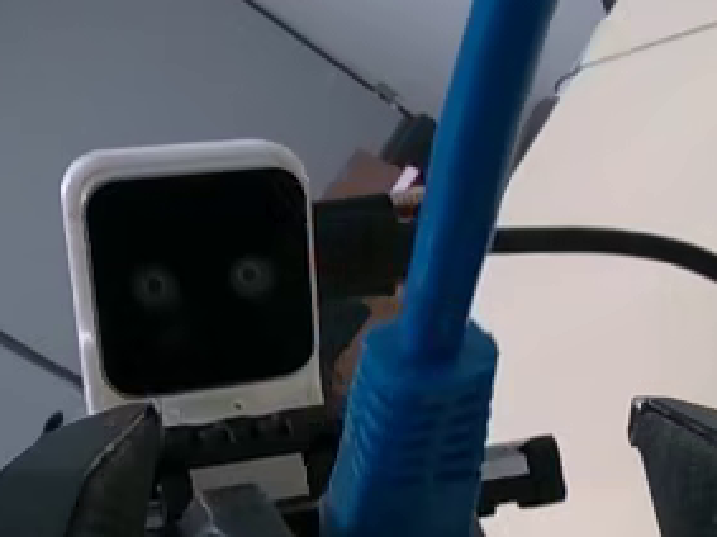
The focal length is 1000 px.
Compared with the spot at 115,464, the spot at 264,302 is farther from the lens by 10.4 cm.
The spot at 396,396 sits 8.4 cm from the camera.
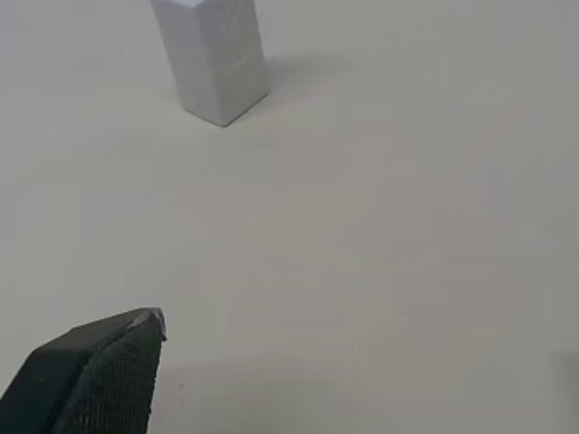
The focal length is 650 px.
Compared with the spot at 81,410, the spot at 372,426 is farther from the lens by 4.1 cm.
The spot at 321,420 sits 11.1 cm from the camera.
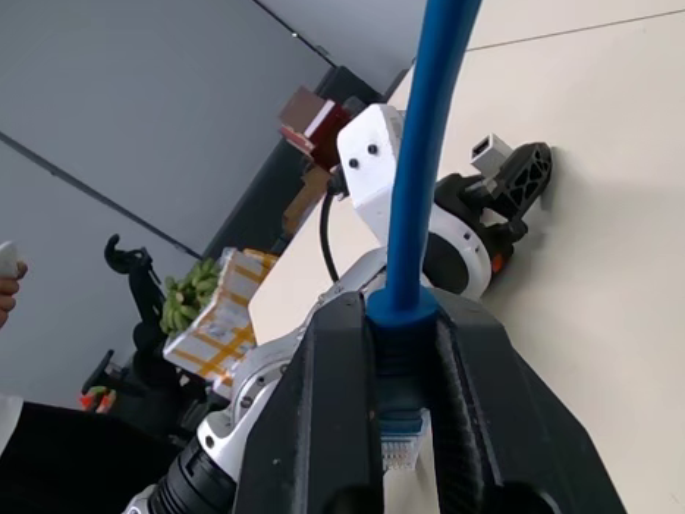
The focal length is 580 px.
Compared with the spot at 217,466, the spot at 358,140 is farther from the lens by 4.8 cm.
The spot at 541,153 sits 34.3 cm from the camera.
